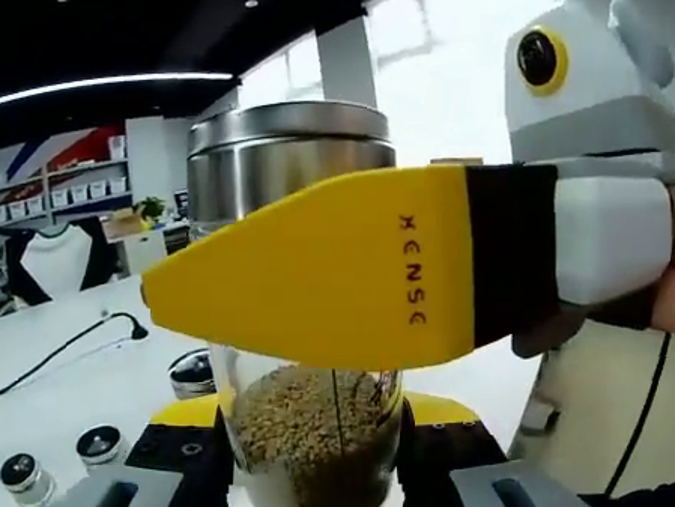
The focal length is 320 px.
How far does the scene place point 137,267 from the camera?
2427mm

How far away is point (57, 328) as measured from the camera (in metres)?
0.530

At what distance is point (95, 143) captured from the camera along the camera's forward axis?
12.150 ft

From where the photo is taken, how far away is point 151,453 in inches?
2.59

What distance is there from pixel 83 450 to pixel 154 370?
0.281 meters

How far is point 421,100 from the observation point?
229.1cm

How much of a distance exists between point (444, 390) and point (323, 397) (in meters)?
0.315

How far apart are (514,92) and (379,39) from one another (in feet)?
9.606

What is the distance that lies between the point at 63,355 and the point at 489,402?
0.703 m

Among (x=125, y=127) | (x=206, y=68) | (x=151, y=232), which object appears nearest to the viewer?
(x=151, y=232)

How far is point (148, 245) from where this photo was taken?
2482mm

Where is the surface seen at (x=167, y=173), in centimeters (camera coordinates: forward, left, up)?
(455.7, 278.5, 133.4)

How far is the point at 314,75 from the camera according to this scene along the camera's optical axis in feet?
9.776

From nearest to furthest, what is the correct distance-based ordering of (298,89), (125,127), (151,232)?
(151,232), (298,89), (125,127)

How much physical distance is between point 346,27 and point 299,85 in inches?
36.21

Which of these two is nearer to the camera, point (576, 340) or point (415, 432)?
point (415, 432)

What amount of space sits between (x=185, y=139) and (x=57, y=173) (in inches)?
91.79

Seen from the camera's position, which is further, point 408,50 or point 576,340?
point 408,50

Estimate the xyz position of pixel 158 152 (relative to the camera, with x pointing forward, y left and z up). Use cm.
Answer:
(443.3, 293.4, 169.0)

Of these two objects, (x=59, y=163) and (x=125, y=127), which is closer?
(x=59, y=163)

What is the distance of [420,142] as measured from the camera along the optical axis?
242.0cm

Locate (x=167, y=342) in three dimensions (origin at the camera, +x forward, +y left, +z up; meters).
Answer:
(0.491, 0.303, -0.160)

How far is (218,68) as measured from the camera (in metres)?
3.707
